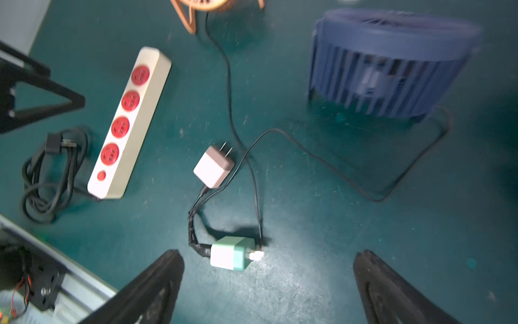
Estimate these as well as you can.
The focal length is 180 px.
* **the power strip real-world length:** 25 cm
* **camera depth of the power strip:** 30 cm
